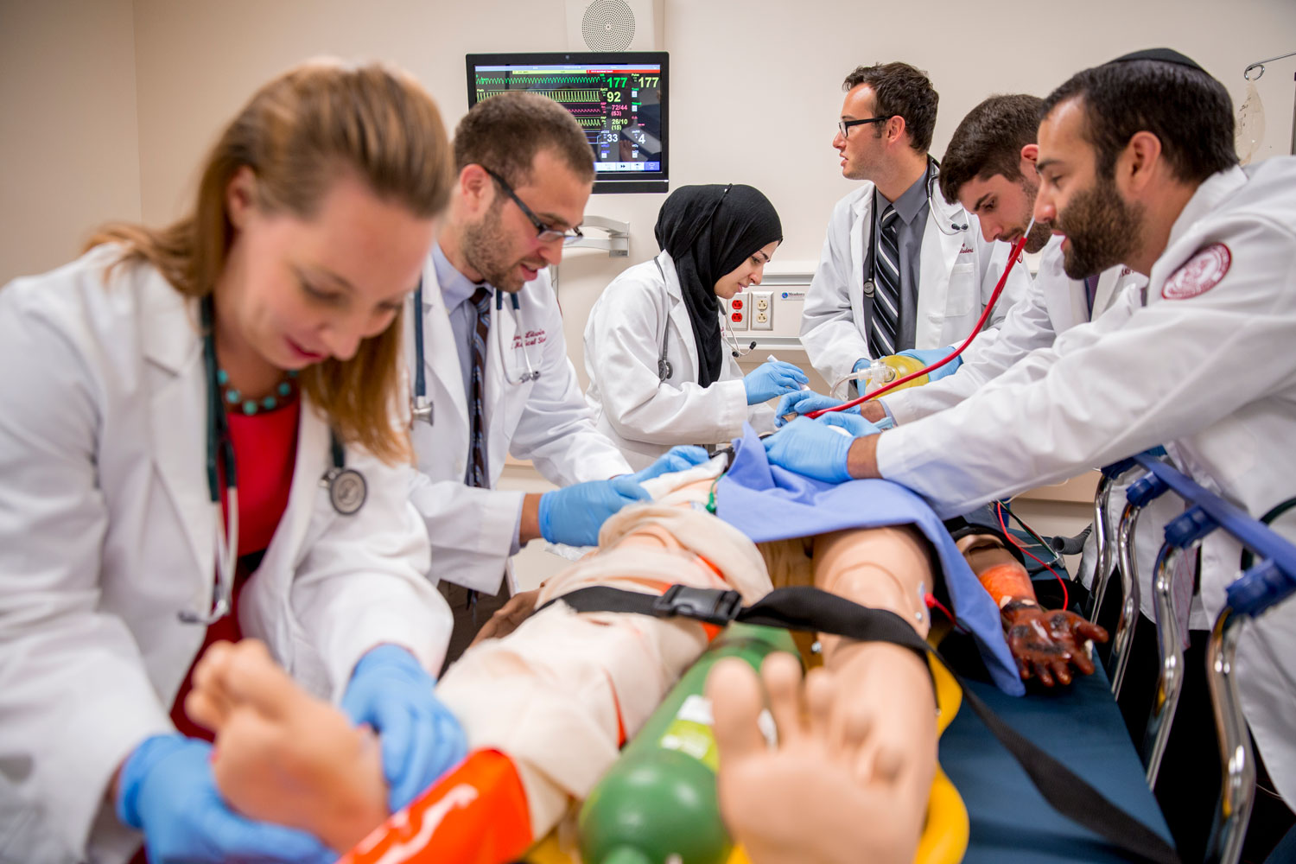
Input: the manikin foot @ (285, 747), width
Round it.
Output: Maybe 10 cm.
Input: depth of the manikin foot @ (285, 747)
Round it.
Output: Somewhere near 70 cm.
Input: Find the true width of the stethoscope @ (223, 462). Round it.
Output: I'd estimate 15 cm.
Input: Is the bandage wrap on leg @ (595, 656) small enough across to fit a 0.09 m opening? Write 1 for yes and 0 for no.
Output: 0
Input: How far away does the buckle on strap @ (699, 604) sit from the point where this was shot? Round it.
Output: Its depth is about 101 cm.
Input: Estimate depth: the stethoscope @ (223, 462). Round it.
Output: Around 99 cm.
